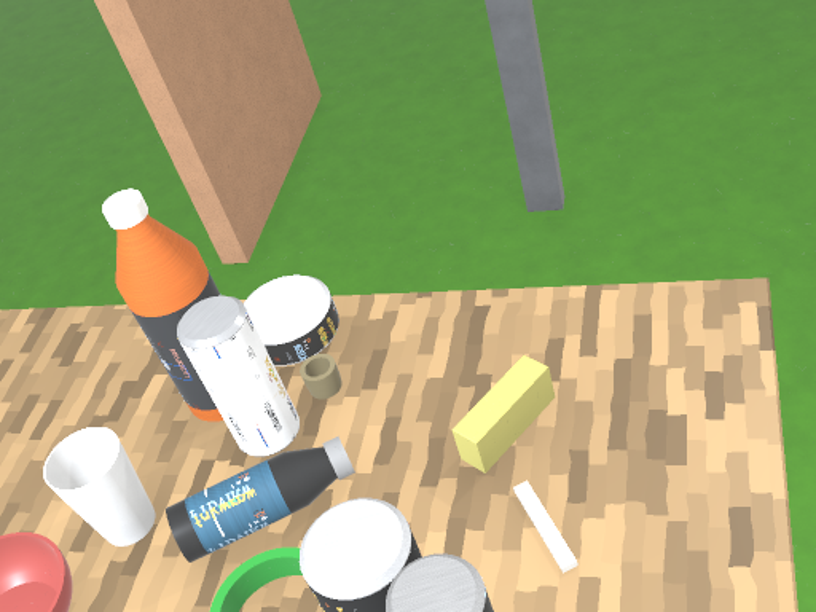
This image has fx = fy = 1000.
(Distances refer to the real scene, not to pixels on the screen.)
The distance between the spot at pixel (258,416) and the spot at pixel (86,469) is 137 millimetres.
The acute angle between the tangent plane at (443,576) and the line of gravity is 90 deg.
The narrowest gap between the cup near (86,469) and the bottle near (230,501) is 26 millimetres.
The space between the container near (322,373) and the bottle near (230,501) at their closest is 67 millimetres.
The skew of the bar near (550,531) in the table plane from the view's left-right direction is 69 deg.
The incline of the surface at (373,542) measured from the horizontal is 0 deg.
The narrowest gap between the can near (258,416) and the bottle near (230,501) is 27 millimetres.
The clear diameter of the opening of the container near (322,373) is 22 millimetres.
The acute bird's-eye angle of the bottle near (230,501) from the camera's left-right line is 22 deg.
